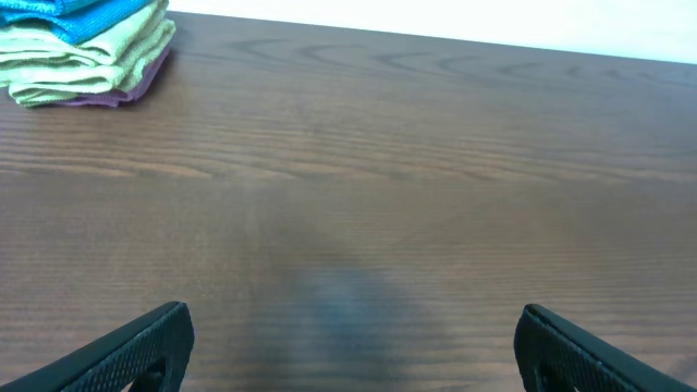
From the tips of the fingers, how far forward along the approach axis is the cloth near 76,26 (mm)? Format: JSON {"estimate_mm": 244}
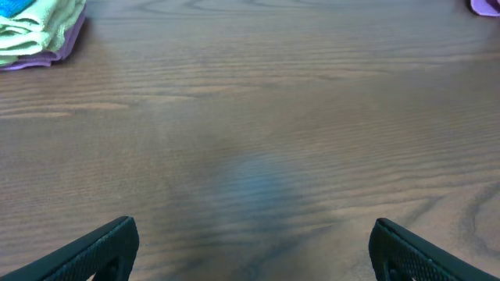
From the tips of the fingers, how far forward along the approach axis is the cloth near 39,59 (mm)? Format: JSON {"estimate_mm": 252}
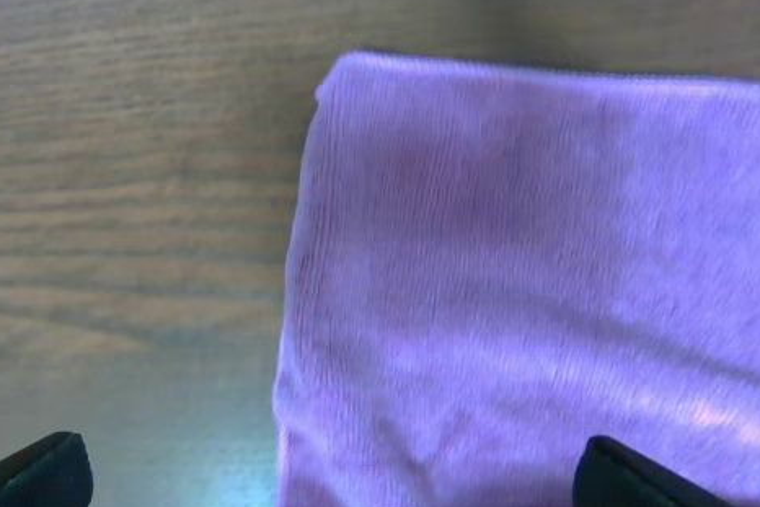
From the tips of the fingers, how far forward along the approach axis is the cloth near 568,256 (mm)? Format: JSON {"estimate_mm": 115}
